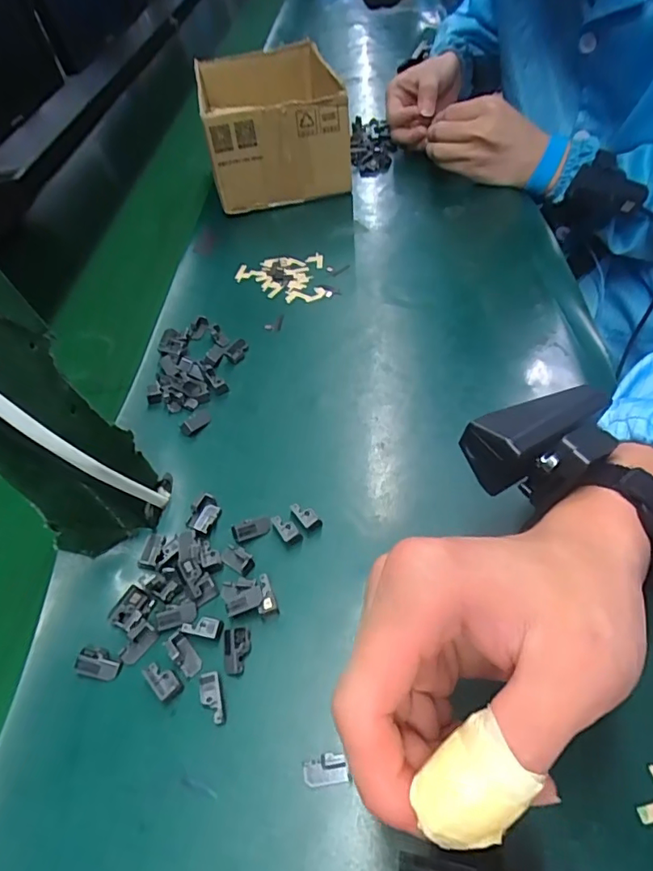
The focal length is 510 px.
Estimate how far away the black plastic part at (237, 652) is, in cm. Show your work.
Endpoints: (237, 627), (237, 677)
Physical span ≈ 2.6 cm
Span in the image = 677 − 627 = 50 px
Distance from the camera = focal length × physical span / span in the image = 510 × 2.6 / 50 = 26.5 cm
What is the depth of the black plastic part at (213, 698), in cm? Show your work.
Endpoints: (208, 672), (217, 725)
Physical span ≈ 2.7 cm
Span in the image = √((217 − 208)² + (725 − 672)²) = 54 px
Distance from the camera = focal length × physical span / span in the image = 510 × 2.7 / 54 = 25.5 cm
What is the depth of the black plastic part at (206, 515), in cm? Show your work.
Endpoints: (215, 498), (193, 531)
Physical span ≈ 2.5 cm
Span in the image = √((215 − 193)² + (531 − 498)²) = 40 px
Distance from the camera = focal length × physical span / span in the image = 510 × 2.5 / 40 = 31.9 cm
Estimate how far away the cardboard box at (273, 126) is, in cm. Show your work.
Endpoints: (263, 50), (293, 205)
Physical span ≈ 18.9 cm
Span in the image = √((293 − 263)² + (205 − 50)²) = 158 px
Distance from the camera = focal length × physical span / span in the image = 510 × 18.9 / 158 = 61.0 cm
